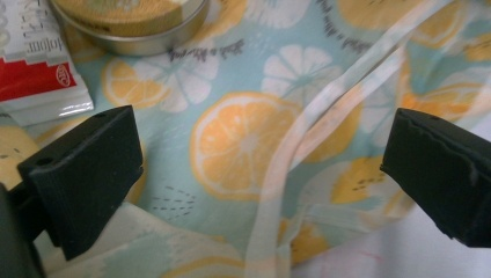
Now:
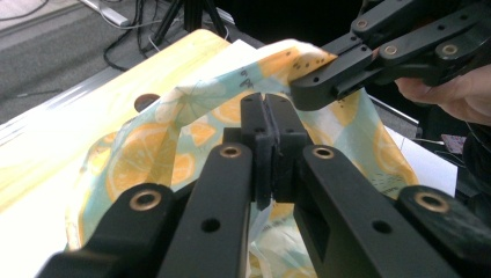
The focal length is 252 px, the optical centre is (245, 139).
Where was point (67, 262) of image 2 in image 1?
on the gripper
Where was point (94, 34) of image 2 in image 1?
out of view
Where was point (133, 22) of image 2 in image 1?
out of view
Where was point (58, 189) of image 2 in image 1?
out of view
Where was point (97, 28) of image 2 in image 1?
out of view
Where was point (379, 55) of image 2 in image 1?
out of view
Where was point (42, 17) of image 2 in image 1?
out of view
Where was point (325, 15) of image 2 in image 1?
out of view
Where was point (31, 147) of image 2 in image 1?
out of view
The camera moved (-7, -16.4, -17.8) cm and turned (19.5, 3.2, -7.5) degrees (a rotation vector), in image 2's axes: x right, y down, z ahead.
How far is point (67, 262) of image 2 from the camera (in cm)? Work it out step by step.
Match in image 1: it moves with the camera, so can't triangulate
Estimated depth ~ 4.2 cm
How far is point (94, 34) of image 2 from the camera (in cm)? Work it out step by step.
Match in image 1: out of view, so can't triangulate
Estimated depth ~ 133.9 cm
